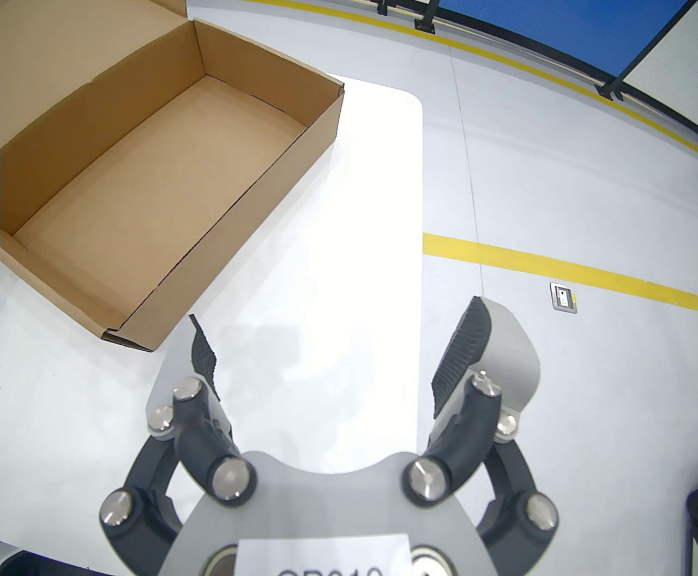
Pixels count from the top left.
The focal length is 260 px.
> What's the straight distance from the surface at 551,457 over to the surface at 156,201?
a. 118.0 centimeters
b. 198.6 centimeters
a.
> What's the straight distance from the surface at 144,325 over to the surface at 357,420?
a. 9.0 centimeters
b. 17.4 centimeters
b.
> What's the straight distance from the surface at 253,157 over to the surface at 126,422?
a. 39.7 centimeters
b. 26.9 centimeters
b.
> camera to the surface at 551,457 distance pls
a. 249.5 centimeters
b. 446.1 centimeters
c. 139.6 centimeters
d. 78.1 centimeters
d.
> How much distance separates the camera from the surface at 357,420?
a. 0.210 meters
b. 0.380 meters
a.
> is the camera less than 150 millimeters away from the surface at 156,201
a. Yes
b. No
b.
